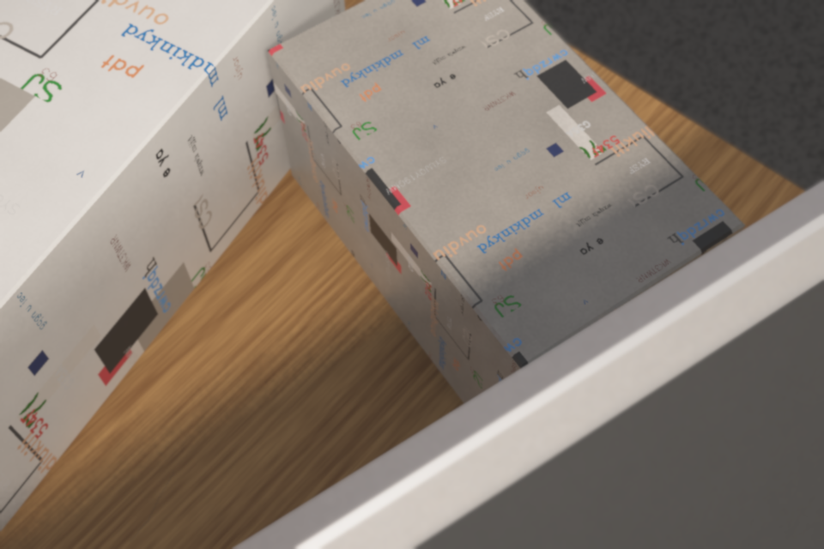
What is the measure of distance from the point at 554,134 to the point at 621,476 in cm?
16.0

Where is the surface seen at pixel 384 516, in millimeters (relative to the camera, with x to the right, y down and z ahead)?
(-3, 28, 125)

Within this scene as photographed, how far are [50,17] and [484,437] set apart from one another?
21.9 cm

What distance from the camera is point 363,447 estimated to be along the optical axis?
0.31m

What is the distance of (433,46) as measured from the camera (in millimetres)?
301

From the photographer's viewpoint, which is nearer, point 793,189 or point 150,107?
point 150,107

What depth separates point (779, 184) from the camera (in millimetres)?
354

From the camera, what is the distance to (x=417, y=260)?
0.923 ft

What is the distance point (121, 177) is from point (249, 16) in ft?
0.20

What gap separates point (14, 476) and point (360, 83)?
0.14 m

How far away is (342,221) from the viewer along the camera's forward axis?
1.082 ft

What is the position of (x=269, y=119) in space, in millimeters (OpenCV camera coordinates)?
(-44, -48, 329)

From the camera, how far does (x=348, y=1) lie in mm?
396

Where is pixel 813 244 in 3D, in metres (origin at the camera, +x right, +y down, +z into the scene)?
(0.054, -0.004, 0.142)

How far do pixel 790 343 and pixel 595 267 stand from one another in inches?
4.74

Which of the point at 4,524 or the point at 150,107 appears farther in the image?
the point at 4,524

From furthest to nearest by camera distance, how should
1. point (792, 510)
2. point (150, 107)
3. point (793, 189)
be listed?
point (793, 189)
point (150, 107)
point (792, 510)

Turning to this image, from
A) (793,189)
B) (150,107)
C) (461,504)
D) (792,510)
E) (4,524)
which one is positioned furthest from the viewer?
(793,189)

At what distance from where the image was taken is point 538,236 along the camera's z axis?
270 millimetres

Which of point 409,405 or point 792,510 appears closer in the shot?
point 792,510

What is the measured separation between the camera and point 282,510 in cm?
30.2

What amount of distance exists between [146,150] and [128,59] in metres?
0.03

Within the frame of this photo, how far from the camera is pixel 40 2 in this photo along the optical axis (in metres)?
0.30
